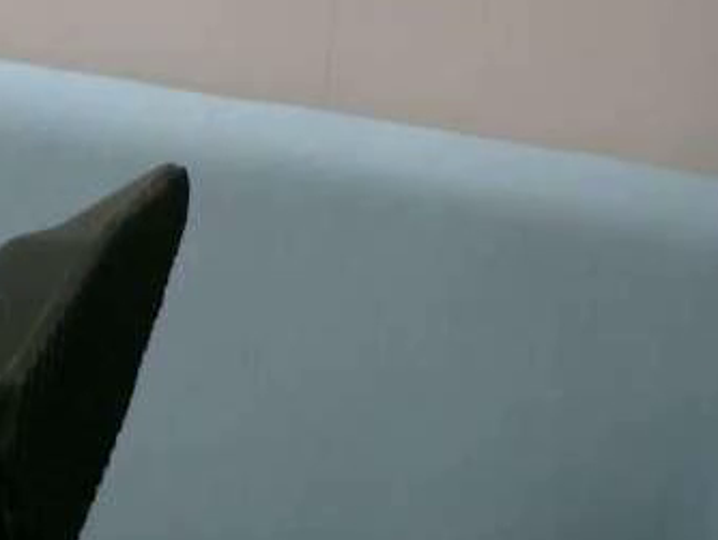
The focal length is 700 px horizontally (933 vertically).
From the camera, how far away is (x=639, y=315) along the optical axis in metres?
0.360

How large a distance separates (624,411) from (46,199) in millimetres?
305

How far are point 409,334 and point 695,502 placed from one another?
0.611 ft

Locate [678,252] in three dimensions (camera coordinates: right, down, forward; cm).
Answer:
(16.8, -0.7, 35.4)

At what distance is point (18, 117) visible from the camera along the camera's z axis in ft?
1.083

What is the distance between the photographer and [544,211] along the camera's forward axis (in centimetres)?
34.5

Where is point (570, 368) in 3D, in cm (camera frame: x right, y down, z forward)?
(11.3, 3.9, 36.5)

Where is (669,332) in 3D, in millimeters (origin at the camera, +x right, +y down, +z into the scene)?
(166, 25, 363)

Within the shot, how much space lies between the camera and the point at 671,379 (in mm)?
370

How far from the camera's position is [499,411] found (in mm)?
374

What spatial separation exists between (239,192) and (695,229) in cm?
23.4

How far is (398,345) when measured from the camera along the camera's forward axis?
14.02 inches

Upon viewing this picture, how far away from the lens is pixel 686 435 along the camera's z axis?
37.9 cm

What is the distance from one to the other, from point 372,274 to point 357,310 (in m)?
0.016

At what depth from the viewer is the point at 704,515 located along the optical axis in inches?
15.52

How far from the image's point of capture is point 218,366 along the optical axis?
352 millimetres

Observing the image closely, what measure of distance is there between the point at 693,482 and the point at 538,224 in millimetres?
152
